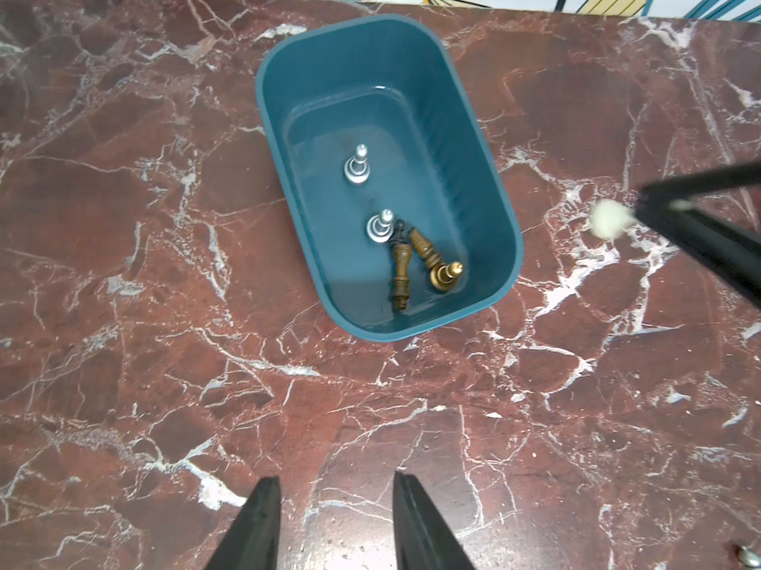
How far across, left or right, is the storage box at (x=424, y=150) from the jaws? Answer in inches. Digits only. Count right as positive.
3.4
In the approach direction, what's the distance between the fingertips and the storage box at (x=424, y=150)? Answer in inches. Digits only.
11.7
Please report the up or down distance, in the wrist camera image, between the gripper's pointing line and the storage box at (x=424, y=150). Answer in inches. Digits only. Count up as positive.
2.4
